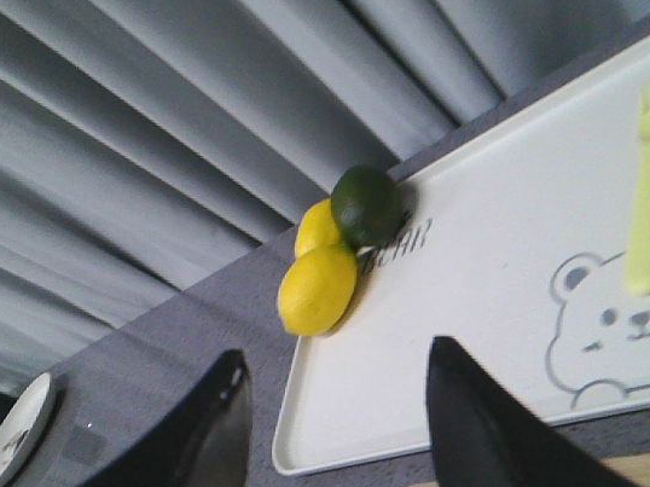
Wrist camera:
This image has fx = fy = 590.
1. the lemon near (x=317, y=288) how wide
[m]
0.060 m
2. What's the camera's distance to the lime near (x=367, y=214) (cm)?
51.8 cm
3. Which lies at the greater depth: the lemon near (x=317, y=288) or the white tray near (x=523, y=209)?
the lemon
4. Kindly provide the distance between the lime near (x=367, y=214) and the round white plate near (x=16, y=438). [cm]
88.4 cm
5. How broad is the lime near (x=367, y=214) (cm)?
6.3 cm
